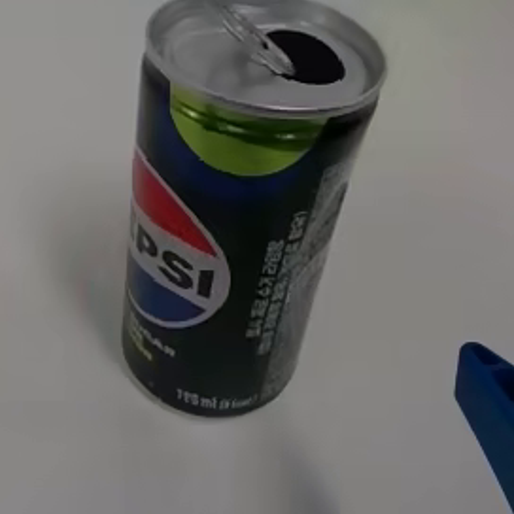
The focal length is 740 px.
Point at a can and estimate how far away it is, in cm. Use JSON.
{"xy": [242, 206], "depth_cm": 15.3}
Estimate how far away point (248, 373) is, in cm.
18.7
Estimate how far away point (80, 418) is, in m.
0.193
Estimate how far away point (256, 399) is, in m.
0.196
